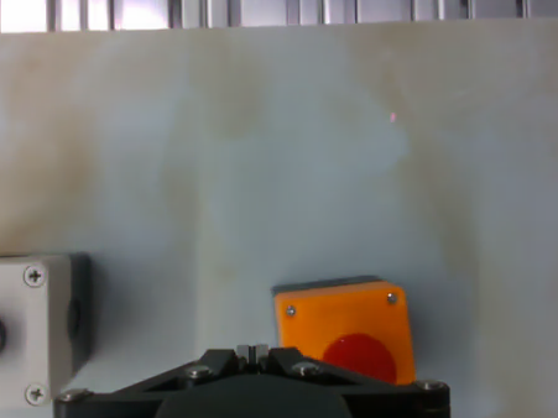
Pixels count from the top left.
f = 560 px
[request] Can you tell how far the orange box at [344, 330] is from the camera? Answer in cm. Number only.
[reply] 31.2
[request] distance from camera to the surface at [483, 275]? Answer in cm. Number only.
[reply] 38.6
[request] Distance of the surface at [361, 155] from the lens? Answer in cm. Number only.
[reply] 38.1
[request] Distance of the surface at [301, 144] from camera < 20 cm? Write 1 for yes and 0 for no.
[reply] 0
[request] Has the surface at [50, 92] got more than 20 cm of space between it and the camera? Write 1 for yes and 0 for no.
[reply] 1
